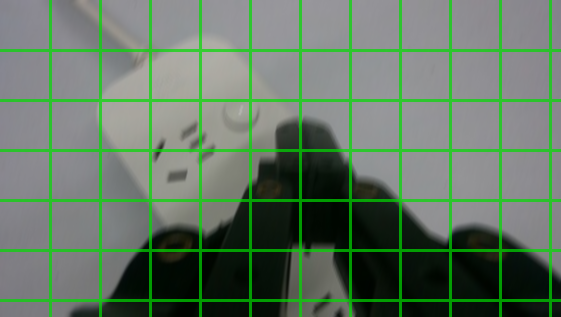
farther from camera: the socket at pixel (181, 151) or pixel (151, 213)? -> pixel (151, 213)
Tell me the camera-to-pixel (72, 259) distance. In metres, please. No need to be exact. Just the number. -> 0.13
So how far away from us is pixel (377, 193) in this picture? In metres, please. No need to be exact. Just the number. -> 0.07
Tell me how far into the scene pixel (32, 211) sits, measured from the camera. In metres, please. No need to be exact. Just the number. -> 0.14
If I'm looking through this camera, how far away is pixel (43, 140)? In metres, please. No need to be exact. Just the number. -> 0.15
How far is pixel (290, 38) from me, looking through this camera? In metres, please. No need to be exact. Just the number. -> 0.18
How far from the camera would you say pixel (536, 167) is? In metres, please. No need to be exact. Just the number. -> 0.16
